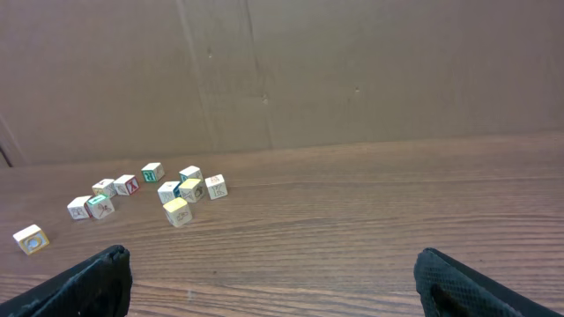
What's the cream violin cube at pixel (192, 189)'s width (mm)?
42 millimeters
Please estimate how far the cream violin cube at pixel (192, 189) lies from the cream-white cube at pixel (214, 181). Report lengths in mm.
39 millimeters
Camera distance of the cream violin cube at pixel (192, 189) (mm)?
489 millimeters
